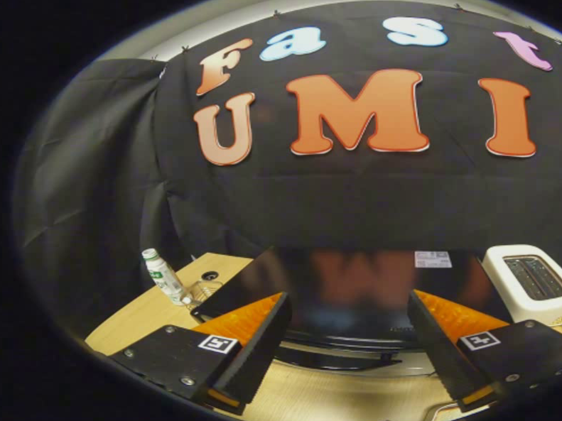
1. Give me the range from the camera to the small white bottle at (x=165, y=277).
Looks like 56.2 cm.
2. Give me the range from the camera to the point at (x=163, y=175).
Looks like 115.0 cm.
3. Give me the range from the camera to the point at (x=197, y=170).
Looks like 104.5 cm.
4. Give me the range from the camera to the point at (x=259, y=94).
Looks like 78.2 cm.
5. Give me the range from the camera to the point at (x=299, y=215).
Looks like 84.2 cm.
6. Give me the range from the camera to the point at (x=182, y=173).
Looks like 110.0 cm.
